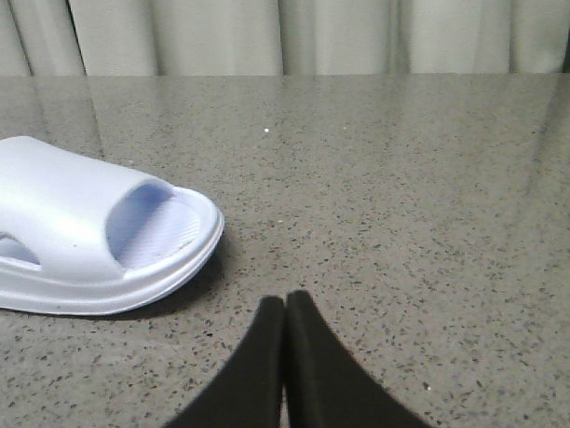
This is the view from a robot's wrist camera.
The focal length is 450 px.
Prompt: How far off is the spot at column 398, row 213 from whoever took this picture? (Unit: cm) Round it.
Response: It's about 29 centimeters away.

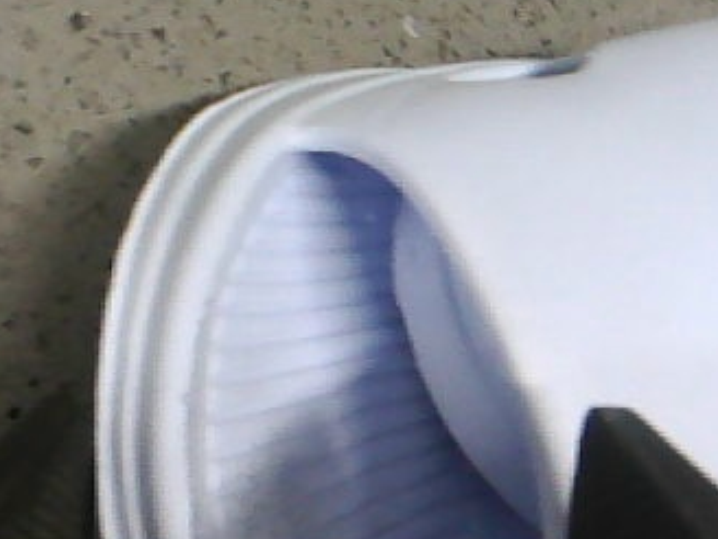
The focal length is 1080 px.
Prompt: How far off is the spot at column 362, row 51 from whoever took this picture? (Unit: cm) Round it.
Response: It's about 21 centimeters away.

